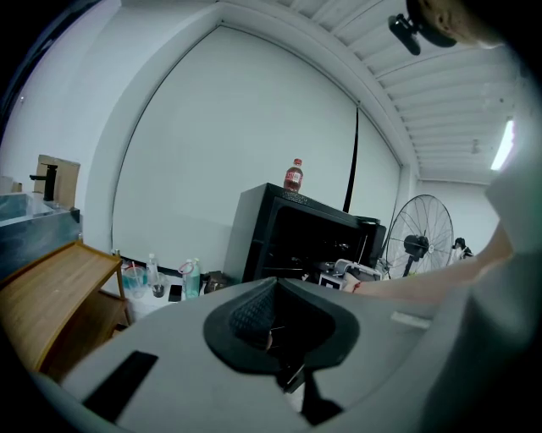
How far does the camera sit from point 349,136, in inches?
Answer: 42.7 in
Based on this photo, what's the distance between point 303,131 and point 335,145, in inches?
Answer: 14.5 in
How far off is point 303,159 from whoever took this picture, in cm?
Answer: 87.8 cm
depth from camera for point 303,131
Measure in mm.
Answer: 854 mm
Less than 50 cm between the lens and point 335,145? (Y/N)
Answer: N
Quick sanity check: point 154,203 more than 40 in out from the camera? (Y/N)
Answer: N
